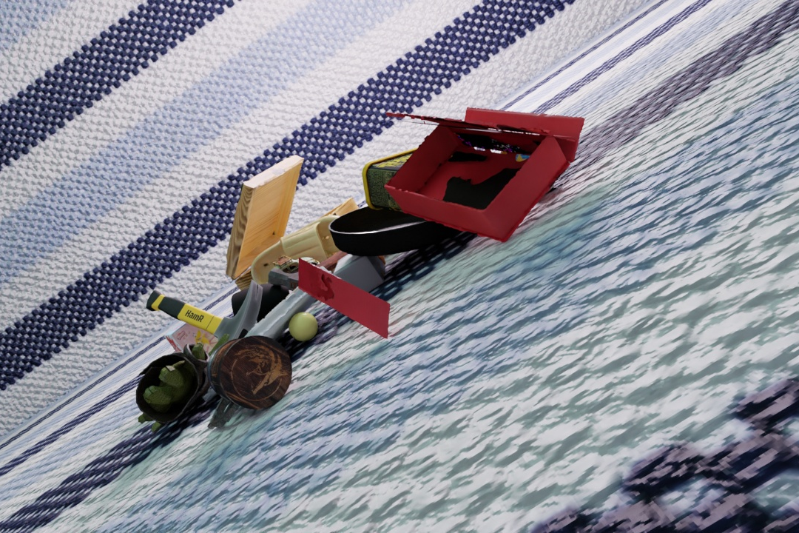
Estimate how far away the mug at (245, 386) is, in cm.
78.4
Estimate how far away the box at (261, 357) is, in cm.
98.7
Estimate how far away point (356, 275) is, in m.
1.01
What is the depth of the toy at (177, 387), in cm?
97.0
